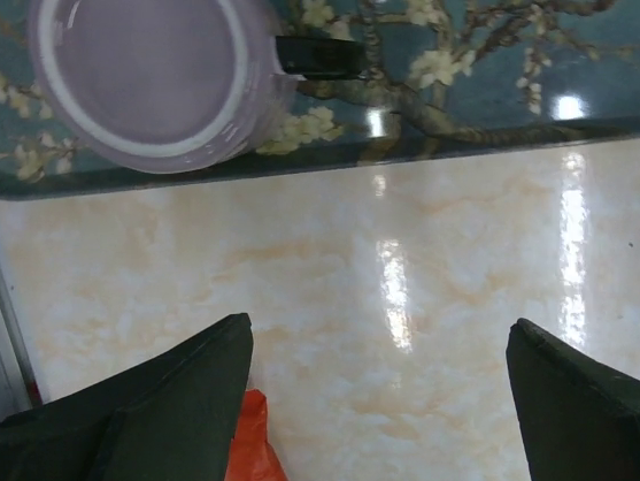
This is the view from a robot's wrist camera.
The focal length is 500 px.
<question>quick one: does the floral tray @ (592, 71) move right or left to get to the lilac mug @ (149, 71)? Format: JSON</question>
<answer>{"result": "left"}</answer>
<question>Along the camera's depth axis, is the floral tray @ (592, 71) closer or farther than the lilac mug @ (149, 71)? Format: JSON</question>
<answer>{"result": "farther"}</answer>
